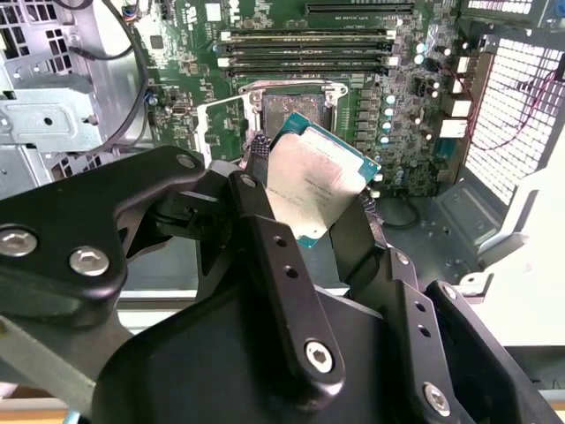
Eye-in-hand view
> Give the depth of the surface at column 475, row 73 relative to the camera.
Maybe 30.5cm.
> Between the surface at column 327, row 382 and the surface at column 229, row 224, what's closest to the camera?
Closer: the surface at column 327, row 382
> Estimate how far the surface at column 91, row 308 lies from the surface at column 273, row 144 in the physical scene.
Estimated: 9.6cm.
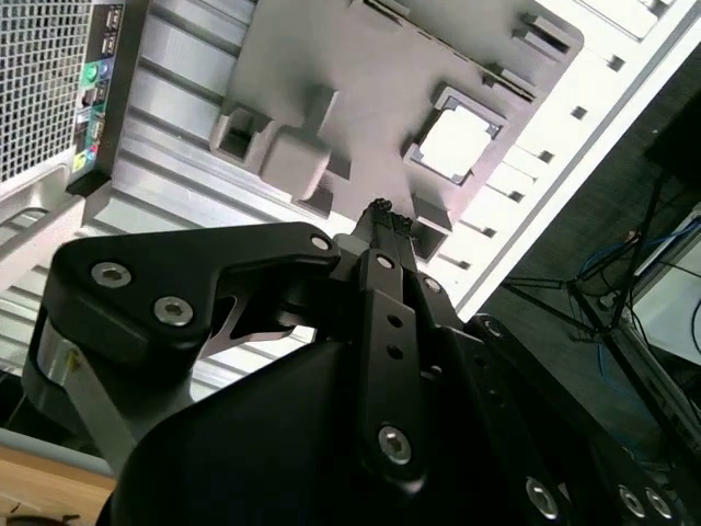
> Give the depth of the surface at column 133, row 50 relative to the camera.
Maybe 30.9cm.
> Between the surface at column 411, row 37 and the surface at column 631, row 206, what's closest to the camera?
Closer: the surface at column 411, row 37
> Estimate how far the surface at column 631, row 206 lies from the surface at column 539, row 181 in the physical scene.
Estimated: 112.0cm.
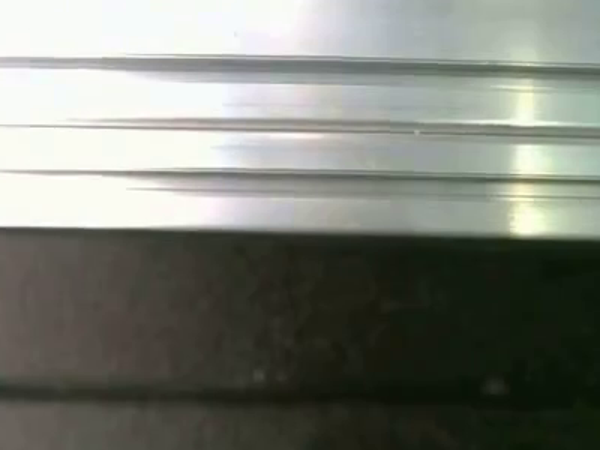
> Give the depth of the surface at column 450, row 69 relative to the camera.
Maybe 21.4cm.
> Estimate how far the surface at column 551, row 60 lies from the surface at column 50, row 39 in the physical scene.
Estimated: 17.8cm.
